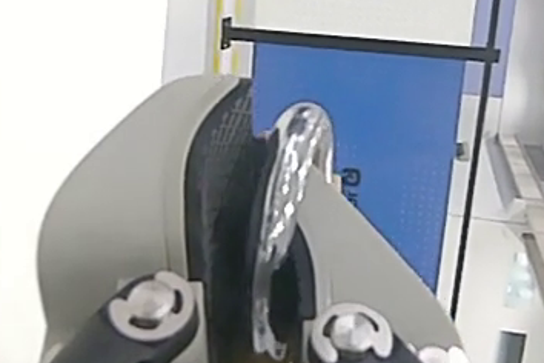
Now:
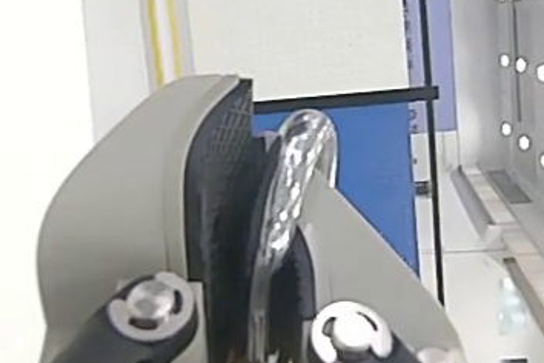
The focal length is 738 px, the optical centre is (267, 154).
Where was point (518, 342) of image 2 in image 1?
[521, 316]
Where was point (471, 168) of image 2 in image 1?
[508, 138]
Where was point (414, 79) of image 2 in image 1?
[475, 38]
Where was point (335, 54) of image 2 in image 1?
out of view
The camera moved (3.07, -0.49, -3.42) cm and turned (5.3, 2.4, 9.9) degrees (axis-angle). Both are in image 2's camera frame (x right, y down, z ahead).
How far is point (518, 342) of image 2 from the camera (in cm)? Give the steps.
In image 1: (521, 316)
Lens distortion: small
With the camera's turn undone = (521, 316) rotated by (-5.3, -2.4, -9.9) degrees = (522, 342)
Parallax in x = 522 - 518 = 4 px, too small to triangulate
Estimated depth ≈ 704.3 cm
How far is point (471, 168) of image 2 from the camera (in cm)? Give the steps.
In image 1: (508, 138)
Lens distortion: small
With the camera's turn undone = (508, 138) rotated by (-5.3, -2.4, -9.9) degrees = (474, 168)
Parallax in x = 474 - 471 = 3 px, too small to triangulate
Estimated depth ≈ 796.6 cm
